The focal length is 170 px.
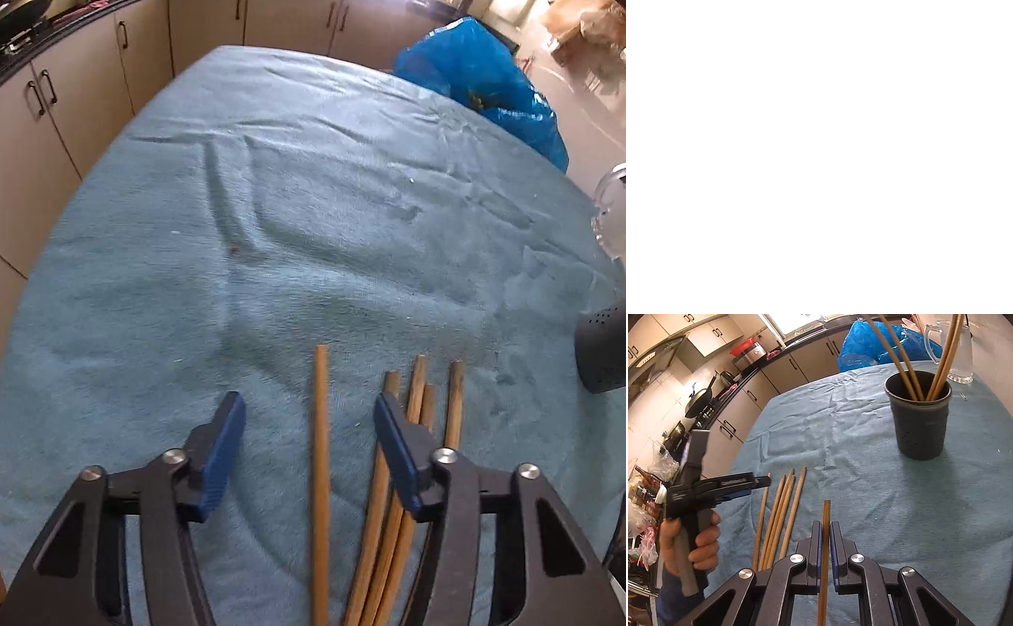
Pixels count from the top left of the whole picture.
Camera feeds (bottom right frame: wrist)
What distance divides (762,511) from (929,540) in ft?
0.861

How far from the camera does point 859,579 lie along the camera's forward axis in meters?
0.061

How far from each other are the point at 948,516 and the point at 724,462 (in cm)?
119.5

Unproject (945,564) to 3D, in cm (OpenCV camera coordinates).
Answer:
(13.7, 9.9, 11.8)

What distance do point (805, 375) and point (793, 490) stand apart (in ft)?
4.798

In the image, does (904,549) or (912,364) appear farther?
(912,364)

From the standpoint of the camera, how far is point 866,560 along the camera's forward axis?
7.0cm

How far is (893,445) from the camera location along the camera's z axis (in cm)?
23.6

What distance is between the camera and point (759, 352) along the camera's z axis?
1235 mm

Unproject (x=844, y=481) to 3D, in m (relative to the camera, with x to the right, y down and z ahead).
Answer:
(0.034, 0.016, 0.240)

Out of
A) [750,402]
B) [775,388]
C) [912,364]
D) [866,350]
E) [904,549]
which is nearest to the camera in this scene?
[904,549]

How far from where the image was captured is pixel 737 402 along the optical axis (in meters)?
1.129

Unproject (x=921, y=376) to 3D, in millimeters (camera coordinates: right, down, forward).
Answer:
(129, -125, 158)

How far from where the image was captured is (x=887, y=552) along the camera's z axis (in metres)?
0.159

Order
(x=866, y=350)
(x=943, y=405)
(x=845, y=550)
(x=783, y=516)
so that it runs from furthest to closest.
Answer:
(x=866, y=350), (x=783, y=516), (x=943, y=405), (x=845, y=550)

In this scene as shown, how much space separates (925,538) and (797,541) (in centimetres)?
17.1

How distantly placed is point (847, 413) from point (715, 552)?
13.41 inches

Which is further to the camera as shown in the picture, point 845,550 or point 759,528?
point 759,528

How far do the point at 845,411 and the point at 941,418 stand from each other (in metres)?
0.220

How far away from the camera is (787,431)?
0.386m

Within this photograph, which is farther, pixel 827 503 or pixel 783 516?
pixel 783 516

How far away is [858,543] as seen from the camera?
18.0 centimetres

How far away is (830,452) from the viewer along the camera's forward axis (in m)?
0.285
